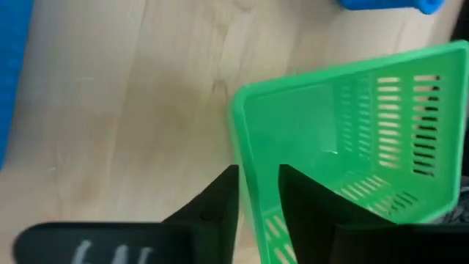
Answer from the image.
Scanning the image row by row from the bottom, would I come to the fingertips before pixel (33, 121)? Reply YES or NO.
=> YES
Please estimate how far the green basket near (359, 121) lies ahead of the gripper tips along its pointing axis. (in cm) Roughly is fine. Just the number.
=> 6
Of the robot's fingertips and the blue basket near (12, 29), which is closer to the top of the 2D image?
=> the blue basket near (12, 29)
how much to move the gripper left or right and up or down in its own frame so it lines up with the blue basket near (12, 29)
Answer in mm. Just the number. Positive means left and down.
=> (107, -62)
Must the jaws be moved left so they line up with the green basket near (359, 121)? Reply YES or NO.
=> NO
